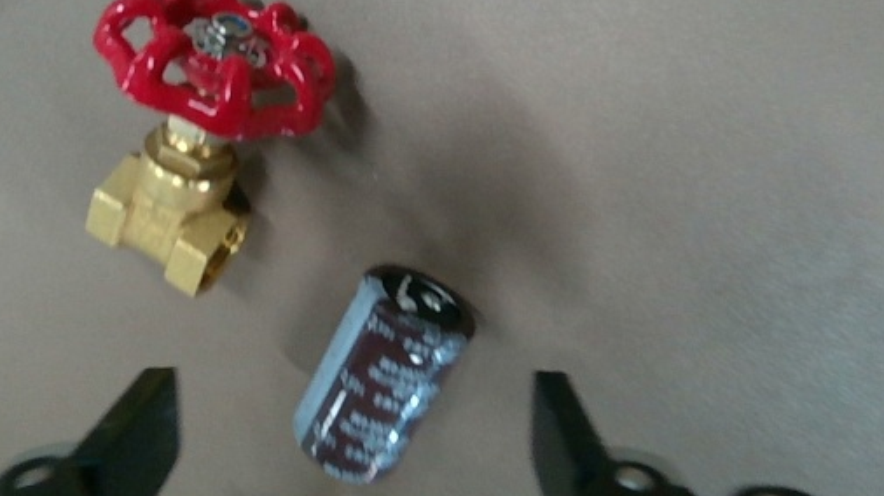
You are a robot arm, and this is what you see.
How much is the width of the electrolytic capacitor?
[1] 0.128m [2] 0.027m [3] 0.059m
=> [2] 0.027m
Actual length of the electrolytic capacitor, please.
[1] 0.053m [2] 0.213m [3] 0.106m
=> [1] 0.053m
Say the depth of the red-handled brass valve located at 257,79.
[1] 0.297m [2] 1.343m [3] 0.140m [4] 0.632m
=> [3] 0.140m
